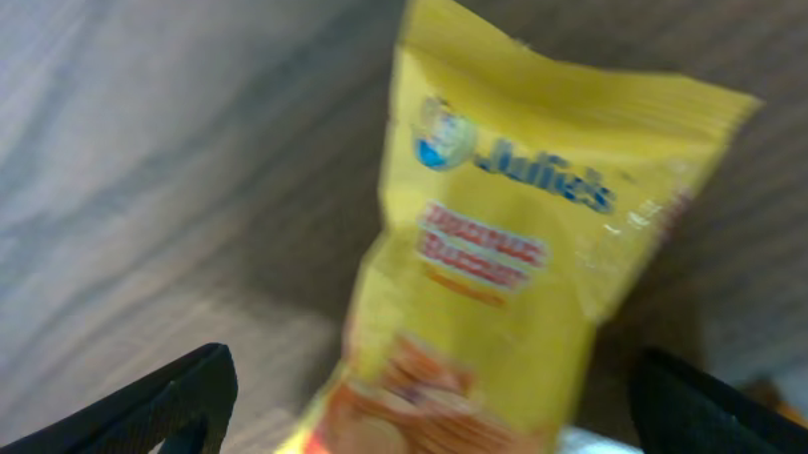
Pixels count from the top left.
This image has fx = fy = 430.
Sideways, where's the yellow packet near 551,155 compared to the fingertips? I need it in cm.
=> Right: 2.3 centimetres
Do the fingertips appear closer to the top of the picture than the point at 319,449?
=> Yes
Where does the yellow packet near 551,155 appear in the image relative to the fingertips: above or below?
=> Above
